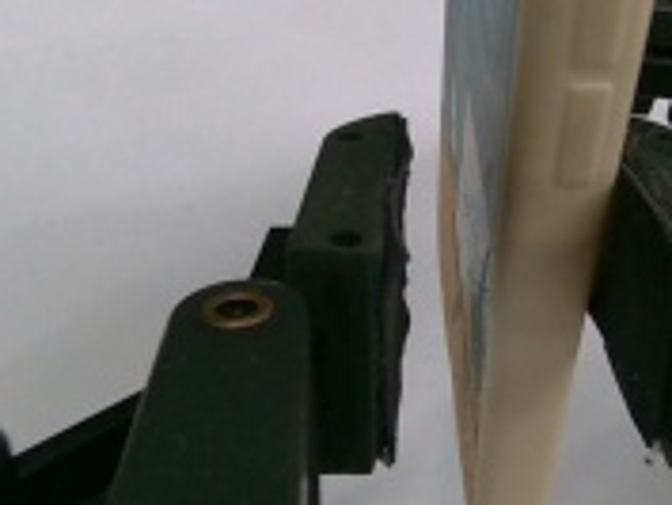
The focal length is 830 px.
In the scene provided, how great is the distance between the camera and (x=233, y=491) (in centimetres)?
5.8

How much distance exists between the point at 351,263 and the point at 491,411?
1.87 inches

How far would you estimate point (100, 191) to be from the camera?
0.242 m

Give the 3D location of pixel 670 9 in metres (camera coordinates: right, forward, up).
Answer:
(0.063, 0.146, 0.046)

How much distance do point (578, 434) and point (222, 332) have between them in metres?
0.196

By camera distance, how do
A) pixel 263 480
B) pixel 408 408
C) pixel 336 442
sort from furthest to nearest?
pixel 408 408, pixel 336 442, pixel 263 480

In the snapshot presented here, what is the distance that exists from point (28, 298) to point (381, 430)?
0.150 metres

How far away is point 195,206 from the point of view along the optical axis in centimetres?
24.9

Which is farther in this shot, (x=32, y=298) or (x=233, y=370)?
(x=32, y=298)

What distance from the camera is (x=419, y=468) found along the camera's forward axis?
0.732ft

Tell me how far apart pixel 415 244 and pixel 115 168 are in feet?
0.309

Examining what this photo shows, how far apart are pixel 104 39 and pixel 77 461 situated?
0.743ft

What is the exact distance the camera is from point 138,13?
0.290 meters

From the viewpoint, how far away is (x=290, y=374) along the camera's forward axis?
6.9 centimetres

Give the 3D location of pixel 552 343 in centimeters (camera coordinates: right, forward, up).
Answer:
(2.9, 11.0, -1.2)

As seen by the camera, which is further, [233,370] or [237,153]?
[237,153]

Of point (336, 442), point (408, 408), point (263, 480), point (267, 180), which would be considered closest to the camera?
point (263, 480)

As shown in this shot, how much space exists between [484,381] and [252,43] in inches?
8.33

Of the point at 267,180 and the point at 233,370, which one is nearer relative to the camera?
the point at 233,370

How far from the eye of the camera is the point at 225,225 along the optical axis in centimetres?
24.9

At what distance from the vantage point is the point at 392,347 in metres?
0.090

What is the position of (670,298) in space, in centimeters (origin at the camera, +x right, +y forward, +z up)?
(3.1, 7.4, -0.4)

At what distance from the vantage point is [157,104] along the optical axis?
268 mm
